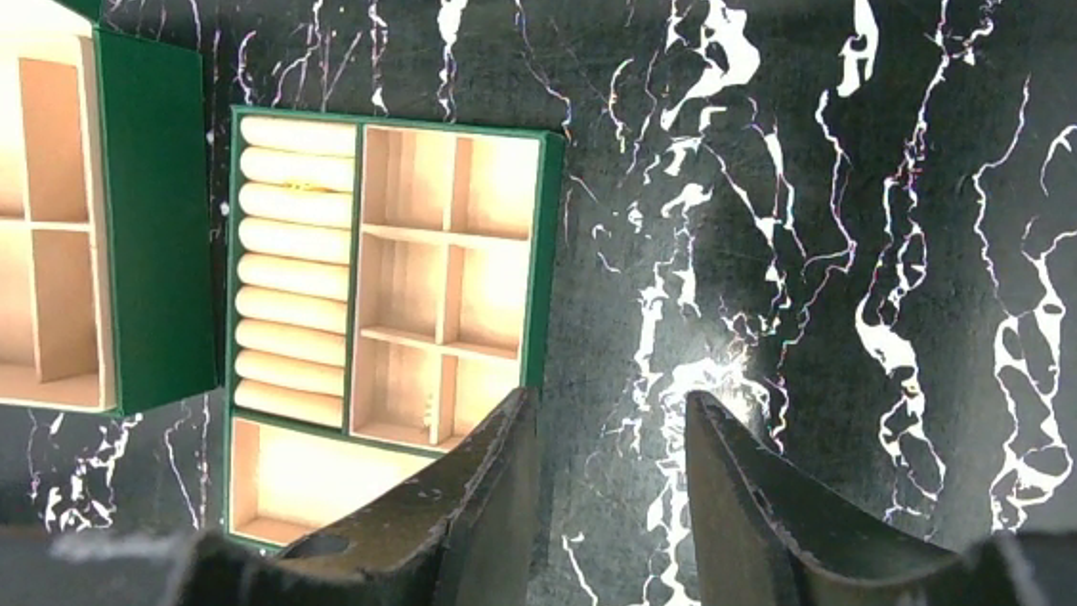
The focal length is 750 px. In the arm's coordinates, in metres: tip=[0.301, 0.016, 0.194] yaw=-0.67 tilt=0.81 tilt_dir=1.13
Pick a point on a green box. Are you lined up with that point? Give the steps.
Green box: at (392, 241)
Going straight down, the gripper lands at: (711, 316)
Offset right in the picture ≈ -0.147 m
Offset up in the picture ≈ 0.033 m
Picture right, in the arm's axes = (cos(yaw), sin(yaw)) = (cos(-0.67), sin(-0.67)) = (0.784, -0.621)
Picture up, in the arm's axes = (-sin(yaw), cos(yaw)) = (0.621, 0.784)
Move = offset right × picture right + offset up × picture up = -0.147 × (0.784, -0.621) + 0.033 × (0.621, 0.784) = (-0.095, 0.117) m
Target = tip + move = (0.301, 0.016) + (-0.095, 0.117) = (0.206, 0.133) m
Distance to move = √((-0.095)² + 0.117²) = 0.151 m
Lined up (within 0.02 m)? 0.151 ≥ 0.02, so no
